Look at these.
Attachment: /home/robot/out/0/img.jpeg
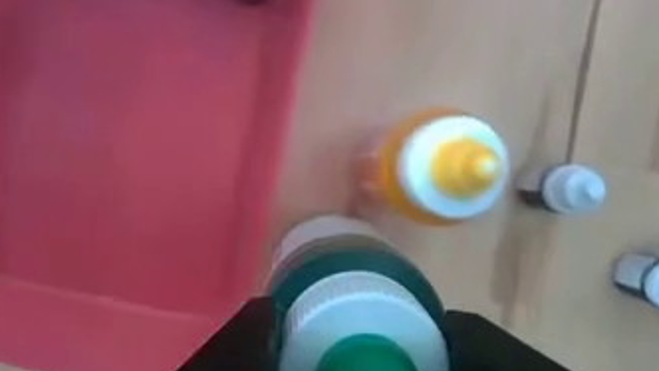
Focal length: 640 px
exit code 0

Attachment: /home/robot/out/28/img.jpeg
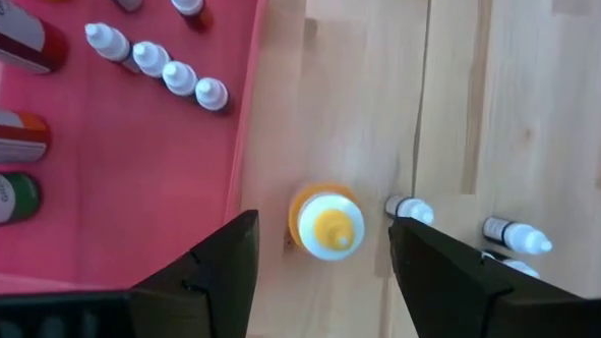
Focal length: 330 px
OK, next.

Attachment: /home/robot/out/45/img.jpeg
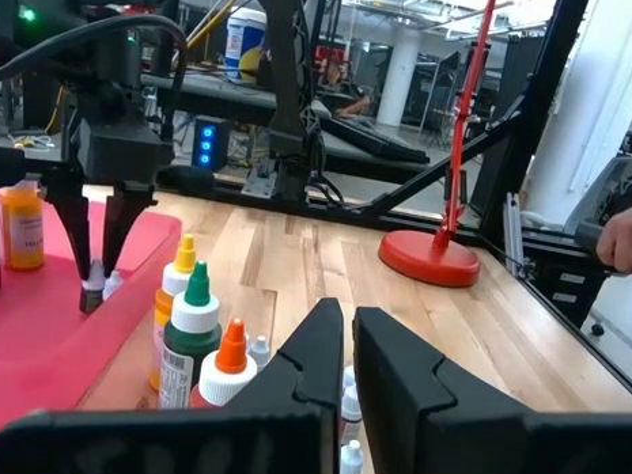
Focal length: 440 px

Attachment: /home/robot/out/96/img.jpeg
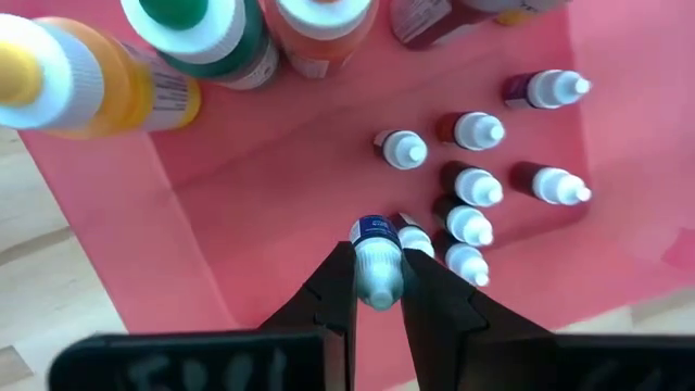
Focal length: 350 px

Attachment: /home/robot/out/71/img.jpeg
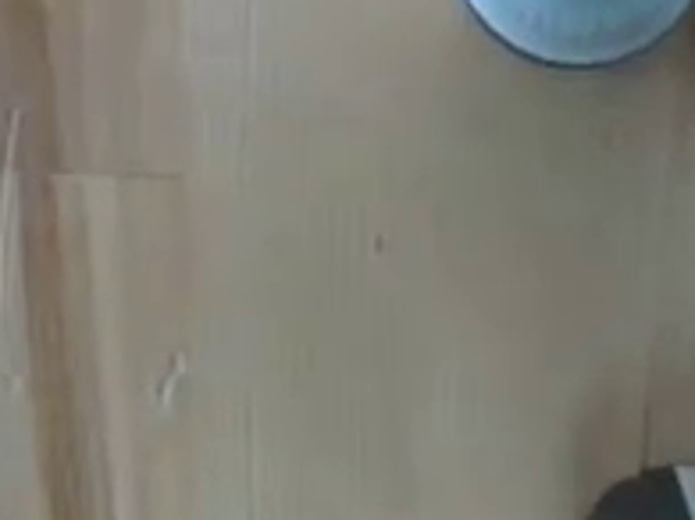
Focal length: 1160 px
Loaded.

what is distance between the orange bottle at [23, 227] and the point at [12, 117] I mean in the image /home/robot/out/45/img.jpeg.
About 386.8cm.
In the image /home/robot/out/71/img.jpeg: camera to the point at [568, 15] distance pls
About 7.2cm.
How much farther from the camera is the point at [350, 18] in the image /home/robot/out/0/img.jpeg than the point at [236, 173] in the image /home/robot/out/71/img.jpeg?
14.4cm.
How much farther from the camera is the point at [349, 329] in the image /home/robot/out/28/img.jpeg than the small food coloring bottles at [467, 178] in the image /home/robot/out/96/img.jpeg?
6.0cm.
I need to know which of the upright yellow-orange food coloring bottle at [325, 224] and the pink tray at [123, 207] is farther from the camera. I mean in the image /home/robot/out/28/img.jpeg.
The pink tray.
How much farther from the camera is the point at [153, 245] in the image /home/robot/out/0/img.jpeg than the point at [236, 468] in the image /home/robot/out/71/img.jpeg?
13.6cm.
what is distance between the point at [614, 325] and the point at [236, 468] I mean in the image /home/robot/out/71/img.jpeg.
About 4.2cm.
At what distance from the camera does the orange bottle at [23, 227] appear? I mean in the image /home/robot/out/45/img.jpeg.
About 42.5cm.
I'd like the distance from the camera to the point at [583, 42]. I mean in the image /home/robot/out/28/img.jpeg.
About 23.5cm.
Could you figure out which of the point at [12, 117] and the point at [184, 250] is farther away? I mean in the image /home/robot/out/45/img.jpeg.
The point at [12, 117].
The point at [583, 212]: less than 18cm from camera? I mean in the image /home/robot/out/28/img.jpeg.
No.
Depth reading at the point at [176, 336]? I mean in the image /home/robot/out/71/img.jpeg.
About 12.0cm.
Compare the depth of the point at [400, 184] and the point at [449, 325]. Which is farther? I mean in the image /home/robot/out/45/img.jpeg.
The point at [400, 184].
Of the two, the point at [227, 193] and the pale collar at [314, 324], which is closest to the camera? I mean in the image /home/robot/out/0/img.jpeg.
The pale collar at [314, 324].
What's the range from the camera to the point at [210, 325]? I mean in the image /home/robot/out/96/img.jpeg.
About 19.2cm.
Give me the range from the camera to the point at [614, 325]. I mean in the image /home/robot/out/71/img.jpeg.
About 11.3cm.
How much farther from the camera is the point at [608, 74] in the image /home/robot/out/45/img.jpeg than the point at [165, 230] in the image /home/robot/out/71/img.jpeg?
317.3cm.
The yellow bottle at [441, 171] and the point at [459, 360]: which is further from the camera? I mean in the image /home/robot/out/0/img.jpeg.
The yellow bottle at [441, 171].
